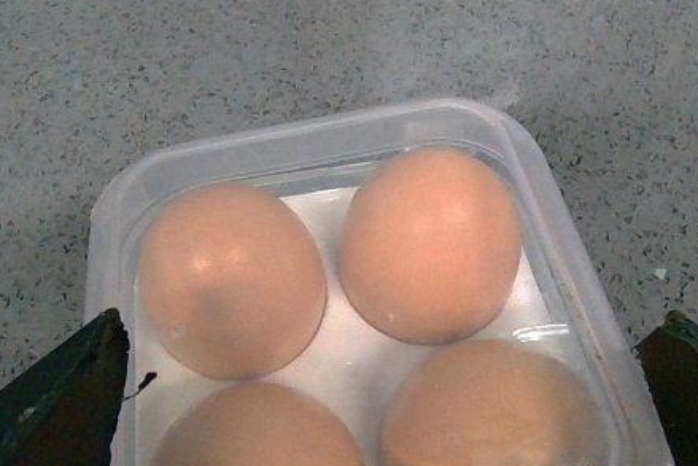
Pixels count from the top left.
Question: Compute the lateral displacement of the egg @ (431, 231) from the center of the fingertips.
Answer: Something like 0.013 m right.

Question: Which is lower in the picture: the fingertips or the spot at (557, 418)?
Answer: In the picture, the spot at (557, 418) appears lower than the fingertips.

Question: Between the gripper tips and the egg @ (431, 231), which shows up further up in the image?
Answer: In the image, the egg @ (431, 231) appears further up.

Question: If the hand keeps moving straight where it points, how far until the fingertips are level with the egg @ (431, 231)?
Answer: Something like 0.032 m.

